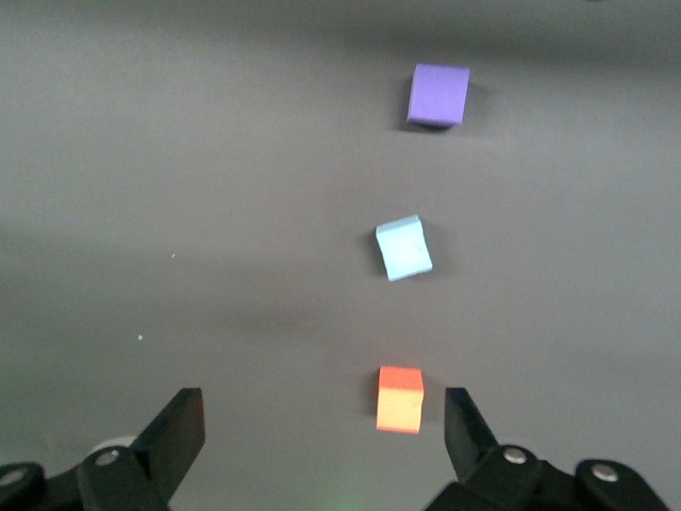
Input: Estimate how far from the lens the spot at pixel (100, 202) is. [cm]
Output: Estimated at 60.6 cm.
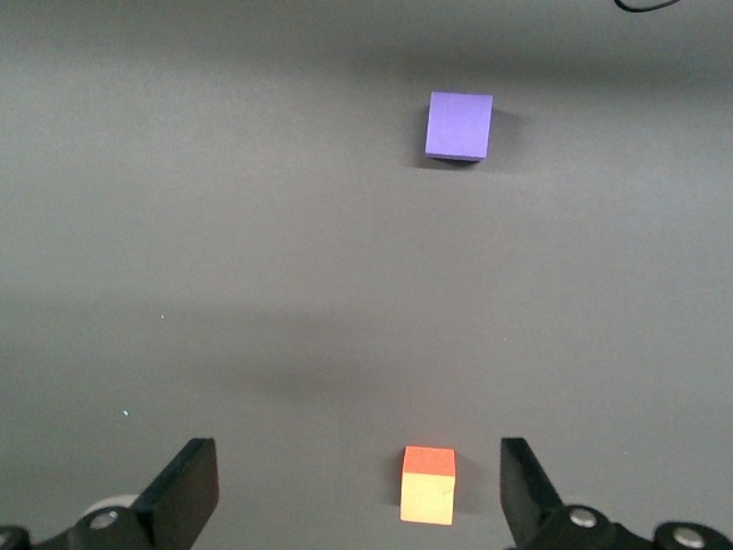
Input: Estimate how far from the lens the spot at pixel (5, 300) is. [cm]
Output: Estimated at 65.6 cm.
